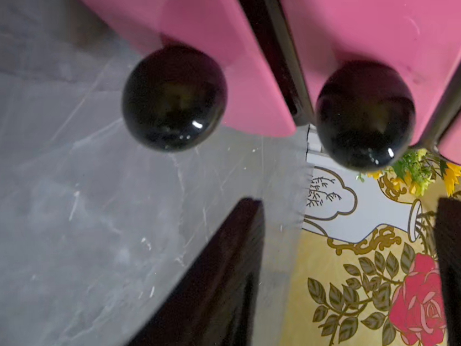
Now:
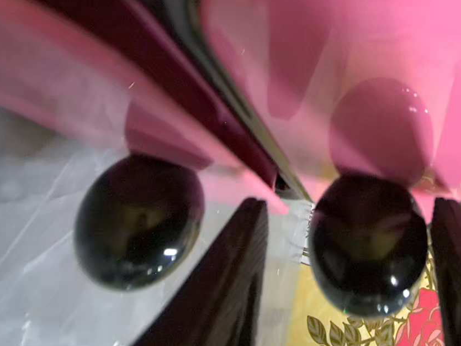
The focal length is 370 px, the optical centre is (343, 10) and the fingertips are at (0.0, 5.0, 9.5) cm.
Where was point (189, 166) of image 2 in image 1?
[217, 58]
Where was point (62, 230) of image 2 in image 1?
[104, 119]
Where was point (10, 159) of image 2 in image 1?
[67, 45]
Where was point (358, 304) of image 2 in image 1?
[356, 156]
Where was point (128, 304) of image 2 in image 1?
[153, 207]
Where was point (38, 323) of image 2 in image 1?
[85, 195]
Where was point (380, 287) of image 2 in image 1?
[372, 144]
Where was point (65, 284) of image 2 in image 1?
[105, 167]
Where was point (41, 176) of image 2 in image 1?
[88, 68]
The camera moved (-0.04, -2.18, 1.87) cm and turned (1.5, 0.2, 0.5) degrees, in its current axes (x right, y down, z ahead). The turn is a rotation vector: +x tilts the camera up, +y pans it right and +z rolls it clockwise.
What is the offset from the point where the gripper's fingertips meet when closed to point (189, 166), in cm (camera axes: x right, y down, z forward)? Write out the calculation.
Same point in image 1: (217, 58)
Lens distortion: small
With the camera's turn undone = (217, 58) rotated by (-1.5, -0.2, -0.5) degrees = (216, 69)
Disparity in y = 69 - 166 = -97 px
Pixels from centre = 69 - 10 = 59 px
Depth = (focal length × move down - pixels from centre × move ahead) / disparity = (370 × (-2.18) - 59 × 1.87) / (-97) = (-806.6 - 110.33) / (-97) = -916.93 / (-97) = 9.5 cm
Right of the camera ≈ -3.9 cm
Down from the camera ≈ 3.7 cm
From the fingertips = (right, down, depth) - fingertips = (-3.9, 3.7, 9.5) - (0.0, 5.0, 9.5) = (-3.9, -1.3, 0.0) cm
If I closed now, would that point be between the fingertips? maybe
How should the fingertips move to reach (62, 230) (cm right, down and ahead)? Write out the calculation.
Same point in image 1: (104, 119)
Lens distortion: small
With the camera's turn undone = (104, 119) rotated by (-1.5, -0.2, -0.5) degrees = (101, 132)
Disparity in y = 132 - 230 = -98 px
Pixels from centre = 132 - 10 = 122 px
Depth = (focal length × move down - pixels from centre × move ahead) / disparity = (370 × (-2.18) - 122 × 1.87) / (-98) = (-806.6 - 228.14) / (-98) = -1034.74 / (-98) = 10.6 cm
Right of the camera ≈ -8.1 cm
Down from the camera ≈ 5.9 cm
From the fingertips = (right, down, depth) - fingertips = (-8.1, 5.9, 10.6) - (0.0, 5.0, 9.5) = (-8.1, 0.9, 1.1) cm
If I closed now, would that point be between the fingertips? no
